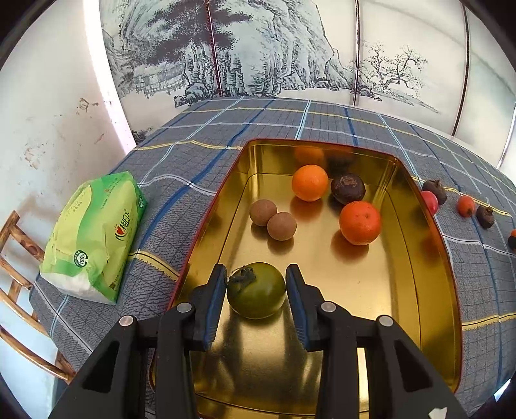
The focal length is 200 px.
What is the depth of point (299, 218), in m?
0.193
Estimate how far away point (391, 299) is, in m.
0.126
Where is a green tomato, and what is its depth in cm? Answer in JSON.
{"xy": [257, 285], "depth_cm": 10.1}
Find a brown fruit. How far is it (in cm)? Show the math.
Location: (282, 226)
Edge pixels: (269, 234), (295, 219)
Size in the image = √((295 - 269)² + (234 - 219)²) = 30 px
Real size ≈ 2.5 cm
Distance = focal length × real size / size in the image = 200 × 2.5 / 30 = 16.7 cm
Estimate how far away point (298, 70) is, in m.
0.529
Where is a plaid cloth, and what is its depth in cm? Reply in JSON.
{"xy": [180, 168], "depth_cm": 25.2}
